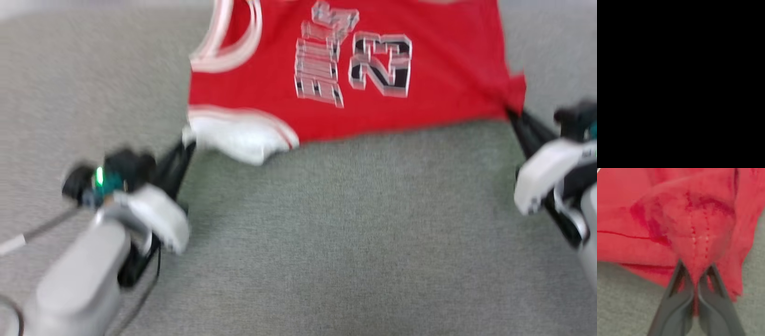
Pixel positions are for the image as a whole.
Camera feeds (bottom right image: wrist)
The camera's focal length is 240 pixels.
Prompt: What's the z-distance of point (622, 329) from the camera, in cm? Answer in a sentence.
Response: From where the picture was taken, point (622, 329) is about 14.6 centimetres away.

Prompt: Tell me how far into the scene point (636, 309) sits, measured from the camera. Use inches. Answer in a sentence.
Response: In camera coordinates, point (636, 309) has a depth of 6.1 inches.

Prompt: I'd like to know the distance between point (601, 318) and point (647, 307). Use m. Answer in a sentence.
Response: Between point (601, 318) and point (647, 307), the distance is 0.028 metres.

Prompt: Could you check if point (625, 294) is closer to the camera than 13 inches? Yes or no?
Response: Yes.

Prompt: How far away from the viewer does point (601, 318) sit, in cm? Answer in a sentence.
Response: The estimated depth of point (601, 318) from the camera is 14.8 centimetres.

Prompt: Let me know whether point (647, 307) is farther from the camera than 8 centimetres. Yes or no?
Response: Yes.

